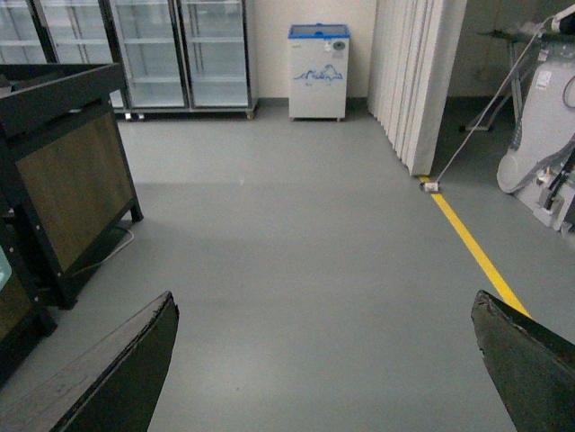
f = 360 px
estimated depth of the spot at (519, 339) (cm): 8
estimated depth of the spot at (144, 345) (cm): 8
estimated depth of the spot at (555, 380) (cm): 7
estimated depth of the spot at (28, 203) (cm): 104
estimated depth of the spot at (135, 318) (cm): 9
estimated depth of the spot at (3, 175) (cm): 96
